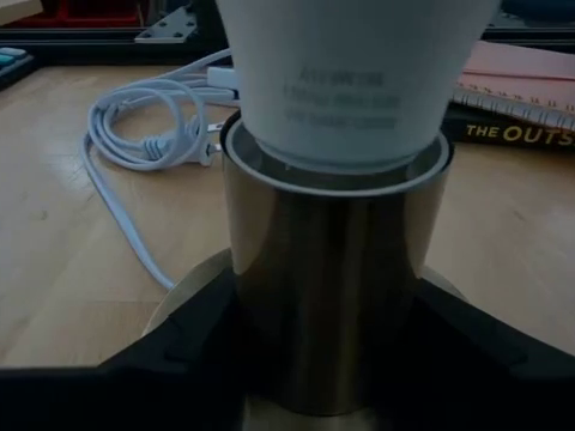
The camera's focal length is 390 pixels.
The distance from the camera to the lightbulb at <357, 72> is 4.9 centimetres.
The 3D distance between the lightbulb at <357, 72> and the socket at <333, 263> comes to 3.0 centimetres.
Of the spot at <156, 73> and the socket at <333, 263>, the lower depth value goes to the socket at <333, 263>.
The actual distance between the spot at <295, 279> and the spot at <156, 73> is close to 31.9 centimetres.
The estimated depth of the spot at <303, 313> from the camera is 7.2 centimetres.
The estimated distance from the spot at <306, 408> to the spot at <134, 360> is 4.7 centimetres.
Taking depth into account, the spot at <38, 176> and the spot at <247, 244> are 19.1 centimetres apart.
